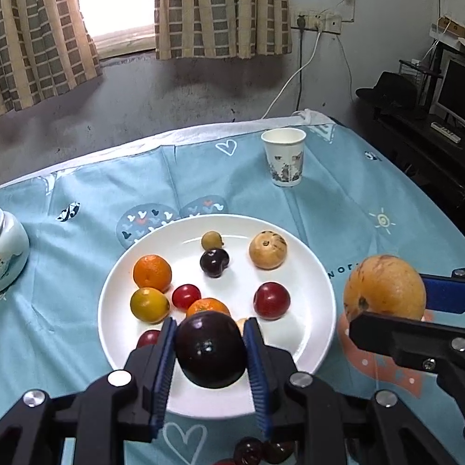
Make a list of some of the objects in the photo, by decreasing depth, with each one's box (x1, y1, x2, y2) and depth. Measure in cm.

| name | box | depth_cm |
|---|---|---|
| white paper cup | [261, 128, 307, 187] | 40.0 |
| dark cherry | [200, 248, 229, 278] | 33.3 |
| orange tangerine | [133, 255, 172, 293] | 31.1 |
| red cherry tomato | [172, 284, 201, 312] | 29.9 |
| white plate | [98, 215, 336, 419] | 28.5 |
| red cherry tomato | [253, 282, 291, 320] | 28.1 |
| orange tangerine | [186, 298, 231, 317] | 27.5 |
| dark cherry | [263, 441, 295, 465] | 19.9 |

